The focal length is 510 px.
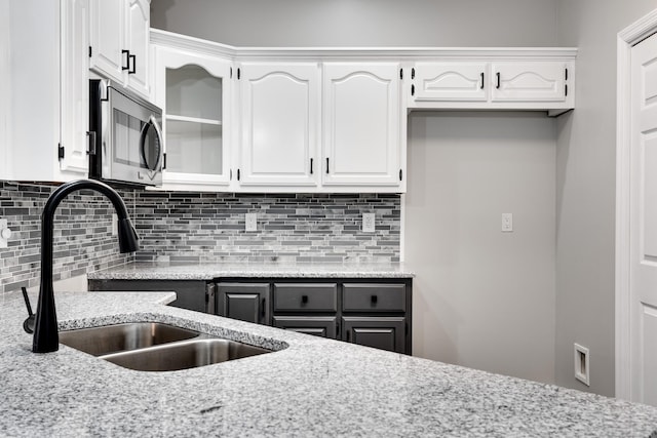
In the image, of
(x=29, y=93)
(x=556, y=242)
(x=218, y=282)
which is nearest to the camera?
(x=29, y=93)

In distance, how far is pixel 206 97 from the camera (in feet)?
9.71

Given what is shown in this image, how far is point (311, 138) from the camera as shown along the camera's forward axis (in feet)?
9.71

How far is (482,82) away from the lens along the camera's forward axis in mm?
3018

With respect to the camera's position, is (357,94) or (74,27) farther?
(357,94)

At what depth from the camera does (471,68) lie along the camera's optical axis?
301cm

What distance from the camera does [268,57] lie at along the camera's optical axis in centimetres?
298

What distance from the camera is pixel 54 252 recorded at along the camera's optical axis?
7.61ft

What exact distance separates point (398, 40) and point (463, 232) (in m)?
1.30

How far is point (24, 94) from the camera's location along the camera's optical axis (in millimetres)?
1762

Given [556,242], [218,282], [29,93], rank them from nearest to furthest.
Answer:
1. [29,93]
2. [218,282]
3. [556,242]

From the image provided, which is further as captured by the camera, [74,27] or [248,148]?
[248,148]

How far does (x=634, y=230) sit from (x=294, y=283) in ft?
5.49

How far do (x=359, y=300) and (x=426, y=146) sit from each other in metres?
1.17

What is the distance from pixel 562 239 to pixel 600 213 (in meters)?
0.50

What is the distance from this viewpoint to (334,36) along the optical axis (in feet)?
10.9

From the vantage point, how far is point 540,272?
10.8 feet

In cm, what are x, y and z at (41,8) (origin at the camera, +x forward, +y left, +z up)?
(175, 98, 72)

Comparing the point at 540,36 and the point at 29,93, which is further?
the point at 540,36

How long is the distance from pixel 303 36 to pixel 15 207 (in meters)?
2.02

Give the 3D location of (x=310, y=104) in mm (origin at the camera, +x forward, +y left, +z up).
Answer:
(2967, 104, 663)

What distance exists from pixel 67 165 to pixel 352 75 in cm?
169

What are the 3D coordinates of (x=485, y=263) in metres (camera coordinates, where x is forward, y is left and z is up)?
(3.30, -1.00, -0.28)
